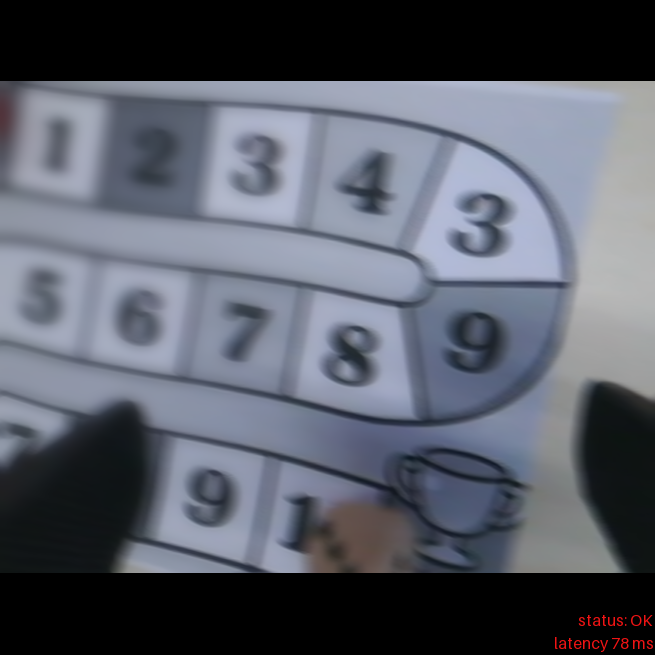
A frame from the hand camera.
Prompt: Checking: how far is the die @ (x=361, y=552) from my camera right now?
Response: 20.0 centimetres

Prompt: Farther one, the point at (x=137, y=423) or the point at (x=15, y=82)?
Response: The point at (x=15, y=82)

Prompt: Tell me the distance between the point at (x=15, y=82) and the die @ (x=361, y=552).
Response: 24.2 centimetres

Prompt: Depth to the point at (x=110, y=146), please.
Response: 24.0 centimetres

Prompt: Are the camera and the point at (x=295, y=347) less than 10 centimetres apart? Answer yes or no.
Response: No

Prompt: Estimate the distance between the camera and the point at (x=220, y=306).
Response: 23.1 centimetres

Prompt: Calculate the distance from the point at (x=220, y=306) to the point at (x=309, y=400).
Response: 5.2 centimetres

